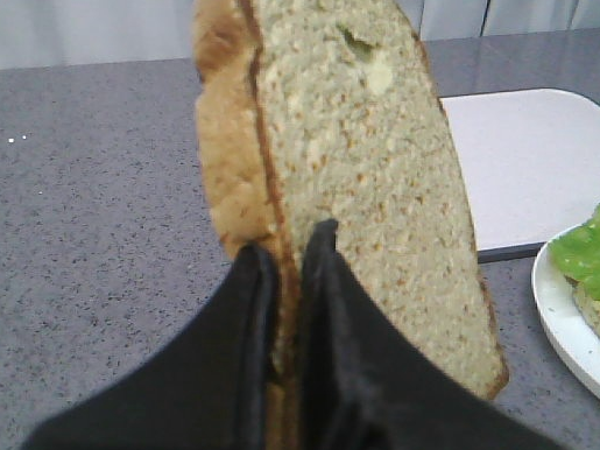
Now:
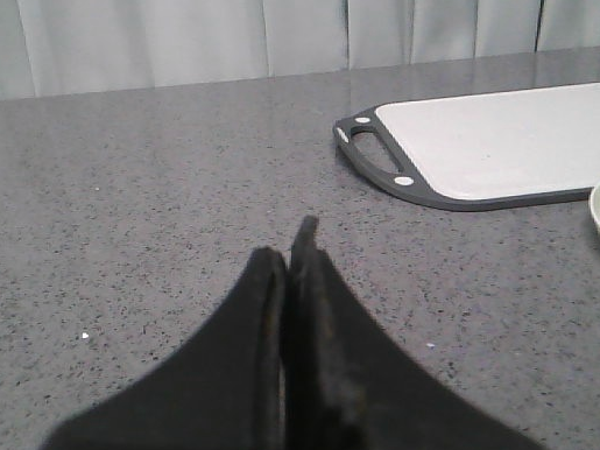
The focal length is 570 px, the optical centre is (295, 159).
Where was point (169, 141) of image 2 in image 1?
[79, 151]
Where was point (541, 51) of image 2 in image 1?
[486, 37]
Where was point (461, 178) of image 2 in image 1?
hidden
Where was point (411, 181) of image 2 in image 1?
hidden
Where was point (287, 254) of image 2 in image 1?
hidden
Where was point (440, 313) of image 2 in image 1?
hidden
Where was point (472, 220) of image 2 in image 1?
hidden
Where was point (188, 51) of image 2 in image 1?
[104, 25]
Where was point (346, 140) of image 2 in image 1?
hidden
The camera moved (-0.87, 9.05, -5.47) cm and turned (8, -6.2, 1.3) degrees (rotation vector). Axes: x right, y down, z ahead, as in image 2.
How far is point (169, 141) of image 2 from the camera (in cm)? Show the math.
Match in image 1: (79, 151)
Lens distortion: small
Corrected for the turn = (79, 151) rotated by (-8, 6.2, -1.3) degrees = (146, 234)
Shift in y = 234 - 141 = 93 px
Pixels from centre = 234 - 159 = 75 px
Depth = (focal length * move down - pixels from centre * move ahead) / shift = (570 * 9.05 - 75 * (-5.47)) / 93 = (5158.5 - (-410.25)) / 93 = 5568.75 / 93 = 59.9 cm
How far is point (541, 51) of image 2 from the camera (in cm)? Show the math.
Match in image 1: (486, 37)
Lens distortion: small
Corrected for the turn = (486, 37) rotated by (-8, 6.2, -1.3) degrees = (551, 110)
Shift in y = 110 - 51 = 59 px
Pixels from centre = 110 - 159 = -49 px
Depth = (focal length * move down - pixels from centre * move ahead) / shift = (570 * 9.05 - (-49) * (-5.47)) / 59 = (5158.5 - 268.03) / 59 = 4890.47 / 59 = 82.9 cm
